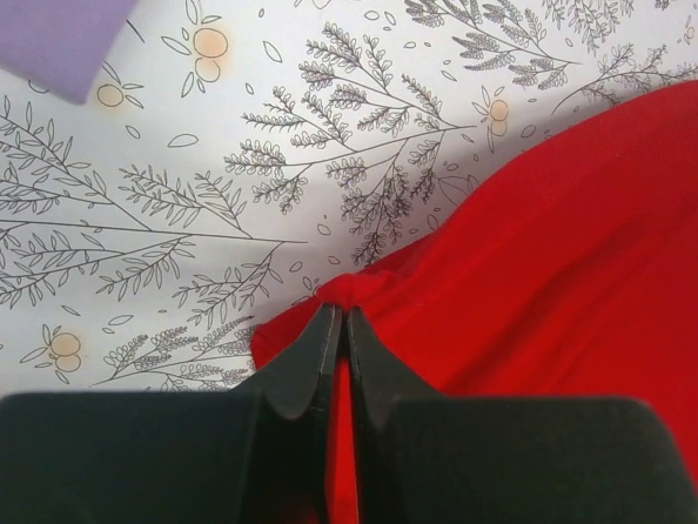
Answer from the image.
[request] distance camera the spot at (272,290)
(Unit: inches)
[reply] 8.1
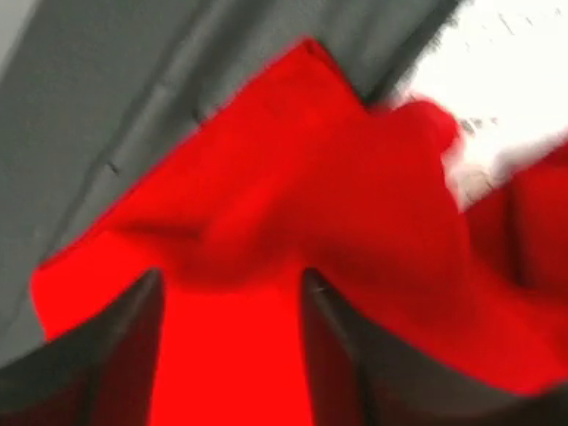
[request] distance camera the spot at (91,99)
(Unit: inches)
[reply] 8.1
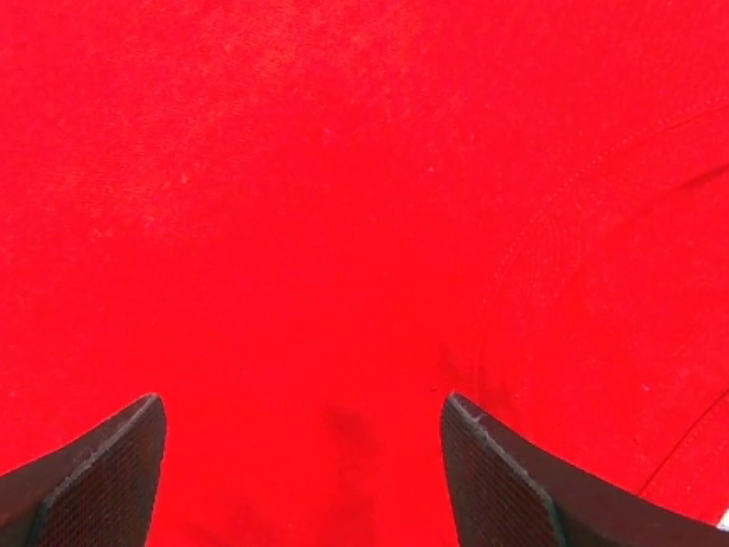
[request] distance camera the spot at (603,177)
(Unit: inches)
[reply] 8.3
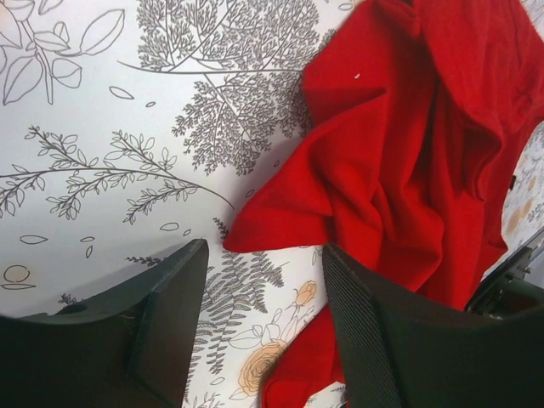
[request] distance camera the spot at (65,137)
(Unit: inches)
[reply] 4.6
